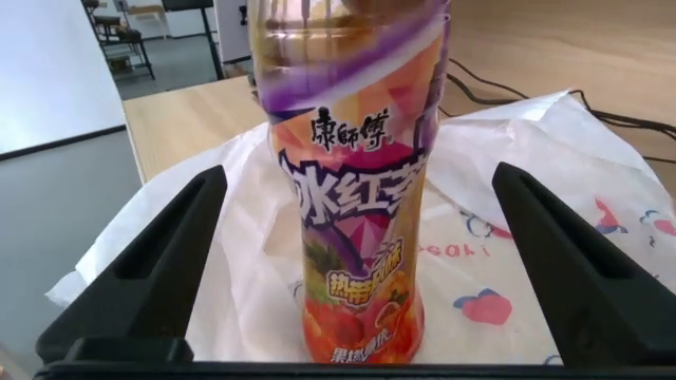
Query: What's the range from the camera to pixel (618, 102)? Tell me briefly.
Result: Somewhere near 37.9 cm.
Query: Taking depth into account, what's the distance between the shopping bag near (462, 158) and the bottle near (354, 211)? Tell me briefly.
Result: Roughly 19.7 cm in a straight line.
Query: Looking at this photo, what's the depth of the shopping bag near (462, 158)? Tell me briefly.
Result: That's 28.0 cm.
